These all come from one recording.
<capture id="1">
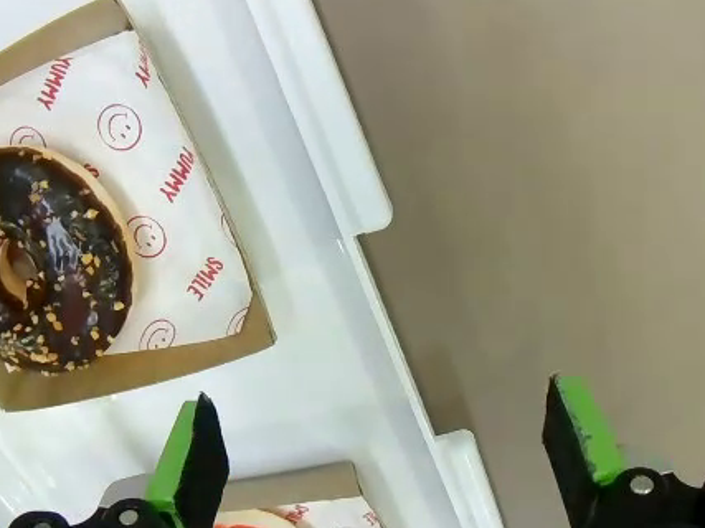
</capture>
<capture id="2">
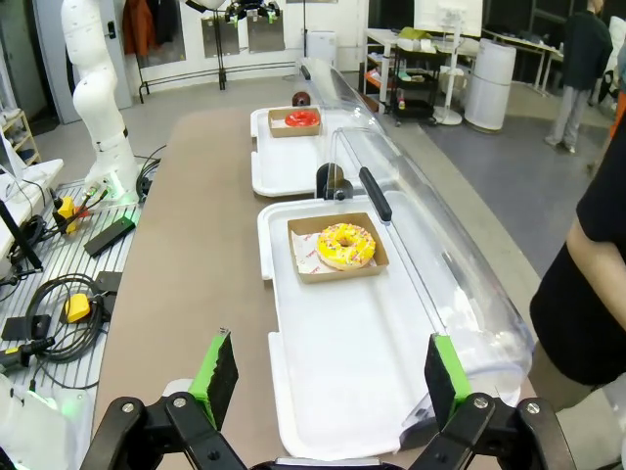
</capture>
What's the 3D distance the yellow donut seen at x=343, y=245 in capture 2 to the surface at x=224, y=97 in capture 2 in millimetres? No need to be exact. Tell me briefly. Estimated: 3515 millimeters.
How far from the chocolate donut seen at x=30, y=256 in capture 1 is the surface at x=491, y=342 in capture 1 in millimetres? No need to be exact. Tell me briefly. The distance is about 188 millimeters.
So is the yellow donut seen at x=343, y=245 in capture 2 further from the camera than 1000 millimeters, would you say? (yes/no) no
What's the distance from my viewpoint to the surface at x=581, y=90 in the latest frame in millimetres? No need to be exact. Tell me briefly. About 2448 millimeters from the camera.
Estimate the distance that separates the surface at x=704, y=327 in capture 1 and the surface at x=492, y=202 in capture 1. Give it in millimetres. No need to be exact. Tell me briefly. About 124 millimeters, straight-line.
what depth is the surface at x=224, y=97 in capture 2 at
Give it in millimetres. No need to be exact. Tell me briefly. Around 3544 millimeters.
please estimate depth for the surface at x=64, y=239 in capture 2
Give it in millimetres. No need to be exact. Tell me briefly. 845 millimeters or so.
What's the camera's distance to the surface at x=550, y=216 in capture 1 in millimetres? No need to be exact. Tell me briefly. Roughly 224 millimeters.
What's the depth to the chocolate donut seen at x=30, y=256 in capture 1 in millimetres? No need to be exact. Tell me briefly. Depth: 201 millimeters.
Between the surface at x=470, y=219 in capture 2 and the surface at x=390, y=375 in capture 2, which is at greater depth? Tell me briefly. It would be the surface at x=470, y=219 in capture 2.
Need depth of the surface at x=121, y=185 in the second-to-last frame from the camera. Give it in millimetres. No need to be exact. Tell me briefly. I'd estimate 218 millimeters.
